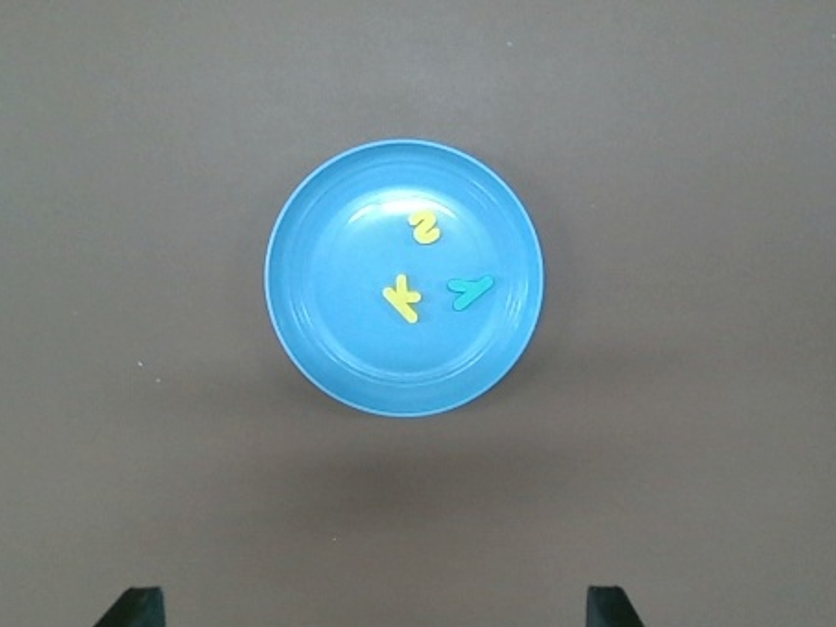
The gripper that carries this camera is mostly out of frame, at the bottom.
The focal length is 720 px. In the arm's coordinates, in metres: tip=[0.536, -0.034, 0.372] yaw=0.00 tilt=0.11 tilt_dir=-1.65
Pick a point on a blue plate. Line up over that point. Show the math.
Blue plate: pixel (325, 343)
Where the gripper would land: (413, 321)
Error right in the picture ≈ -0.064 m
Error up in the picture ≈ -0.015 m
Picture right, in the arm's axes = (cos(yaw), sin(yaw)) = (cos(0.00), sin(0.00)) = (1.000, 0.000)
Picture up, in the arm's axes = (-sin(yaw), cos(yaw)) = (0.000, 1.000)
Move = error right · picture right + error up · picture up = -0.064 · (1.000, 0.000) + (-0.015) · (0.000, 1.000) = (-0.064, -0.015) m
New position = tip + move = (0.536, -0.034) + (-0.064, -0.015) = (0.472, -0.049) m
Distance to move = √((-0.064)² + (-0.015)²) = 0.066 m
Lined up before the move (within 0.02 m)? 0.066 ≥ 0.02, so no
